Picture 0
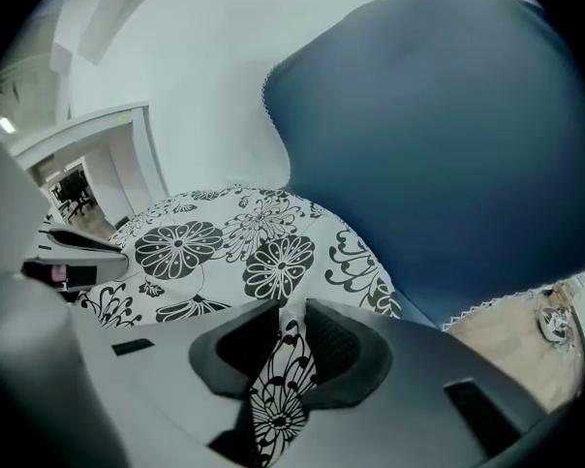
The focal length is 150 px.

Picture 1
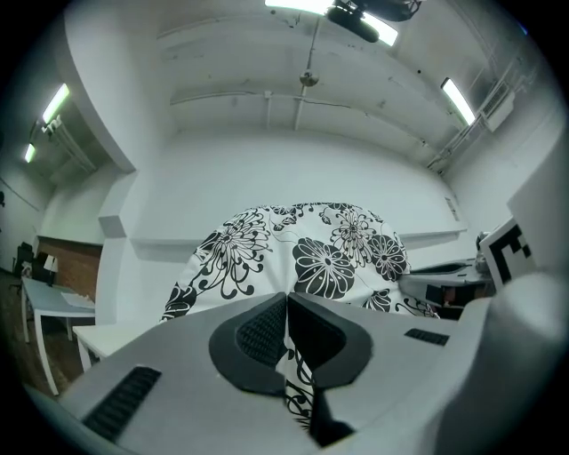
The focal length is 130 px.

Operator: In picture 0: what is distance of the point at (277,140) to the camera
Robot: Approximately 347 millimeters.
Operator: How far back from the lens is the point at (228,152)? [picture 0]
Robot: Approximately 408 millimeters.
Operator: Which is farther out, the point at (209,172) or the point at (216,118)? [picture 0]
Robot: The point at (209,172).
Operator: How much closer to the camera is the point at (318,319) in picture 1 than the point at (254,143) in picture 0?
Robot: 304 millimeters.
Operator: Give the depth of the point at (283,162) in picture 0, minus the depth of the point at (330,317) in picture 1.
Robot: 318 millimeters.
